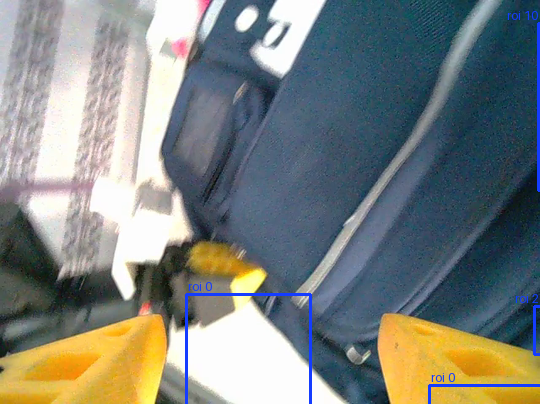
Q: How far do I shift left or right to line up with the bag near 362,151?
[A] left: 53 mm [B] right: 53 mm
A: [B]
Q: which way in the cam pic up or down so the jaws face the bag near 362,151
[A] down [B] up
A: [B]
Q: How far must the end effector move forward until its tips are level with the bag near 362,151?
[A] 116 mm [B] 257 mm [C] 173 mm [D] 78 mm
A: [A]
